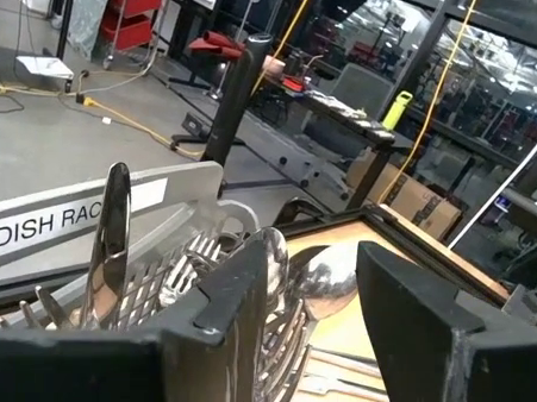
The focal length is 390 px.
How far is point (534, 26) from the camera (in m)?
3.000
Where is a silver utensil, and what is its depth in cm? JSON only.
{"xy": [105, 283], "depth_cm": 13.4}
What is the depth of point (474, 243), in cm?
344.1
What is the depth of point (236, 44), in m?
2.475
